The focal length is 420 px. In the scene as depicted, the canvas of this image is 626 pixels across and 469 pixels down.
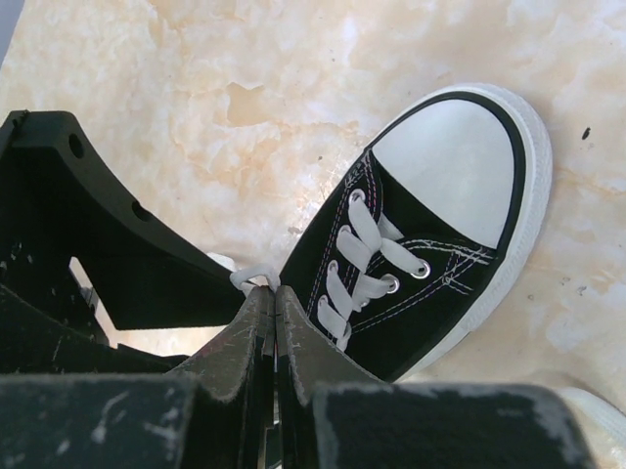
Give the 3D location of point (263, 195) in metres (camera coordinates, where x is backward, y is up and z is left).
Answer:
(-0.265, 0.024, 0.031)

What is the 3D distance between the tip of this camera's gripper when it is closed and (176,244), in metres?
0.04

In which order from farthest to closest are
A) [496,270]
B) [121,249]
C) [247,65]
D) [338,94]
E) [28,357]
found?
[247,65], [338,94], [496,270], [121,249], [28,357]

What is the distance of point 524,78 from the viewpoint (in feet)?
0.66

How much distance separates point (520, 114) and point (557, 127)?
0.126ft

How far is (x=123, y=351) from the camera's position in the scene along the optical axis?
12.2 centimetres

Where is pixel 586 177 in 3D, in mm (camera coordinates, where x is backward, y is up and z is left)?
(-187, 24, -117)

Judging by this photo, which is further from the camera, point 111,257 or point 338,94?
point 338,94

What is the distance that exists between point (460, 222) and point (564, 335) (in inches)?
2.77

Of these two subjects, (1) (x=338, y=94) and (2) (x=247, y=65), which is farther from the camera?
(2) (x=247, y=65)

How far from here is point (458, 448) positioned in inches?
1.22

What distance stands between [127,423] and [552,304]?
0.20 m

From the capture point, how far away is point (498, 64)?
20.5cm

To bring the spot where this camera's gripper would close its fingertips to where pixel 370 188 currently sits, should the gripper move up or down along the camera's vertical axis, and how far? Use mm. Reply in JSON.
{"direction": "up", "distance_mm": 42}

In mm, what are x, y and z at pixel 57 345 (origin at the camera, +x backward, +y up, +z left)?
(-97, -27, 62)

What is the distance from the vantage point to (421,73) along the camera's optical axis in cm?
22.2

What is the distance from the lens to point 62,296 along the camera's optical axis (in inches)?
5.41

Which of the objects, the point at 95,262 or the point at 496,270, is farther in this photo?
the point at 496,270

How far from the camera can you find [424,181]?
18.0cm

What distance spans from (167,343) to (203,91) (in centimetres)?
18.2

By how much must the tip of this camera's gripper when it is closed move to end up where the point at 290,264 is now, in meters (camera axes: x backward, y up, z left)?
(-0.072, 0.006, -0.002)

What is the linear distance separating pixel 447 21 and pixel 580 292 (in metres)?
0.14

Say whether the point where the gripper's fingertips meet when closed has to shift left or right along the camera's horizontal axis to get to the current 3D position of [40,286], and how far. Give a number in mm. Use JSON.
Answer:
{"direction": "left", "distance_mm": 71}

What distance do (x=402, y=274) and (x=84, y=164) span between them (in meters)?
0.13

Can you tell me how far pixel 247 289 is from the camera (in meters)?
0.17

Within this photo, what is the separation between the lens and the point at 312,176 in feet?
0.82

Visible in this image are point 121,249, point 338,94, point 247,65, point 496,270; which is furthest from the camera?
point 247,65
